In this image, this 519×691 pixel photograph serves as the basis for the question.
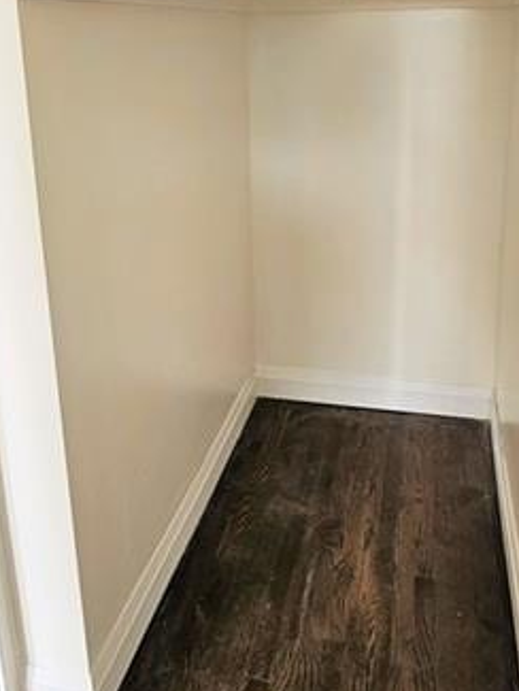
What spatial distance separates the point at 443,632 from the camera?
2015 mm

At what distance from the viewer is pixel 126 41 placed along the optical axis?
5.09 feet

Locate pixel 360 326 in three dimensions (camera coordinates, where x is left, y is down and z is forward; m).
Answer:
(-0.39, -0.10, 2.86)

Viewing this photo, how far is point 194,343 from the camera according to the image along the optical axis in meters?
2.27

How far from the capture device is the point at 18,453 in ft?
5.06

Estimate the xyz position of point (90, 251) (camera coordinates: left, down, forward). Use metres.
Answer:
(0.36, -0.21, 1.52)

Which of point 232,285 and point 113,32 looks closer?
point 113,32

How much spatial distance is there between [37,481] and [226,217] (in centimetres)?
121

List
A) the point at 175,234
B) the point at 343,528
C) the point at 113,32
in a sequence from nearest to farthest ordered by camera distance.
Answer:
the point at 113,32 → the point at 175,234 → the point at 343,528

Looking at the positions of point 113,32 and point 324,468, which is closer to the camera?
point 113,32

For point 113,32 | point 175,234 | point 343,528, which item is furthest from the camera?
point 343,528

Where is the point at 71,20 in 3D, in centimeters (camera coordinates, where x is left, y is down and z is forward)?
(37, -64, 131)

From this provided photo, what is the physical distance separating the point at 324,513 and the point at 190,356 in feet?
2.19

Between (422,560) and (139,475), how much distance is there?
2.89 feet

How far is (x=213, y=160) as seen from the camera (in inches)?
89.0

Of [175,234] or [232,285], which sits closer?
[175,234]

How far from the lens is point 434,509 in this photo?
2.44 metres

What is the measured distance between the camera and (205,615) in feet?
6.81

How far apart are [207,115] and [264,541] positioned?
130 centimetres

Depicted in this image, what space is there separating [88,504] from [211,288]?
929 mm

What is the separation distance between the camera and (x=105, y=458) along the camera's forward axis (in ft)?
5.63

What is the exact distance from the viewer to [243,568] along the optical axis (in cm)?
222

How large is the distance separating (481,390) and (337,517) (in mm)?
829
